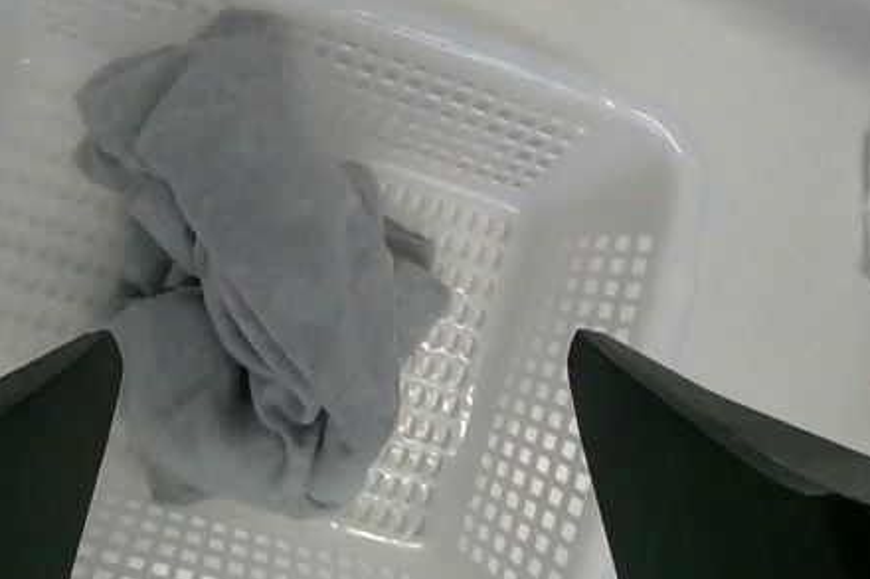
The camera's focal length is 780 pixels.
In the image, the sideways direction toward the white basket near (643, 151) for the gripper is right.
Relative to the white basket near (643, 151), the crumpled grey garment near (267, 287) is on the left in the image.
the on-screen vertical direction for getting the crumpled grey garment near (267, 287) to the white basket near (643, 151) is up
